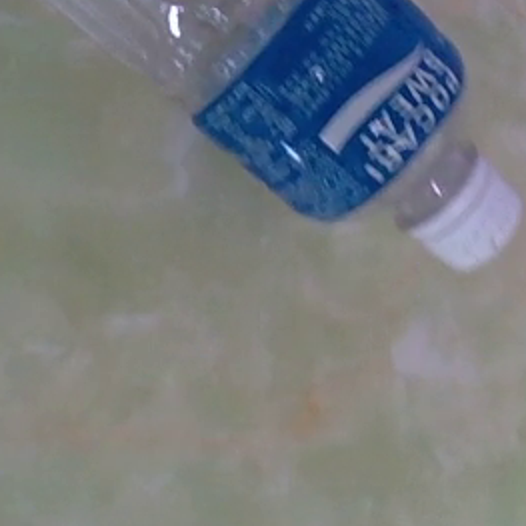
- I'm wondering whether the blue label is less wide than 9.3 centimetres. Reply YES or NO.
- YES
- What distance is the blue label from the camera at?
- 18.7 centimetres
